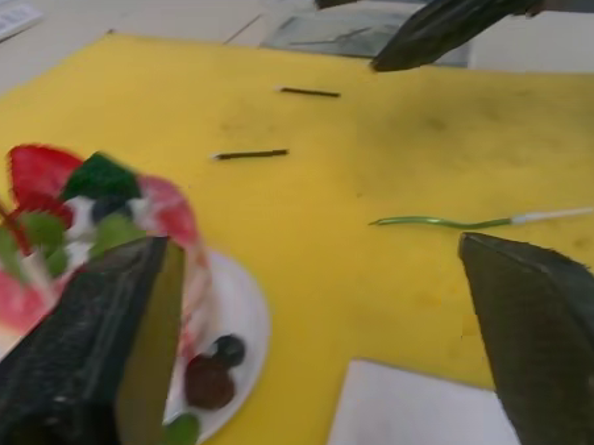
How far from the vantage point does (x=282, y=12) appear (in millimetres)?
527

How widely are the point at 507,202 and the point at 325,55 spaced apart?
240 millimetres

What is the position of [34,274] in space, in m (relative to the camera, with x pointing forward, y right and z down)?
(0.158, -0.082, 0.016)

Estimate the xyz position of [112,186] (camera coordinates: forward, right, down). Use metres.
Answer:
(0.180, -0.065, -0.013)

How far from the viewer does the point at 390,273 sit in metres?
0.26

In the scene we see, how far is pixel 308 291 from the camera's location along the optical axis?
25.6 centimetres

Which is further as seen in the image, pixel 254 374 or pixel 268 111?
pixel 268 111

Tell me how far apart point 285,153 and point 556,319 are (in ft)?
0.93

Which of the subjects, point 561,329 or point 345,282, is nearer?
point 561,329

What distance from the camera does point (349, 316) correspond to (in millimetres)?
243

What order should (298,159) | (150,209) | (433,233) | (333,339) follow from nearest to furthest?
(150,209) < (333,339) < (433,233) < (298,159)

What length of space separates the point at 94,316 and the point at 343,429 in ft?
0.48

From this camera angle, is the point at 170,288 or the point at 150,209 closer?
the point at 170,288

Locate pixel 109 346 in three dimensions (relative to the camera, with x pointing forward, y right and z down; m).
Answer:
(0.061, -0.022, 0.015)

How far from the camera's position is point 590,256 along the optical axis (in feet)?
0.88

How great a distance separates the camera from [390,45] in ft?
0.82

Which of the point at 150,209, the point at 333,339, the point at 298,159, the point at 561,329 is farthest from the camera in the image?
the point at 298,159

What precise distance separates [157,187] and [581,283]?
16.1 cm

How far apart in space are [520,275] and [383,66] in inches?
7.65

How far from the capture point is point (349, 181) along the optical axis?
0.32 m

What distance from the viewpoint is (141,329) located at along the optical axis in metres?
0.07

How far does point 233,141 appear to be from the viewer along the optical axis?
1.194ft

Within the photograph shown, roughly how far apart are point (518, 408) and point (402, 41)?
197 mm
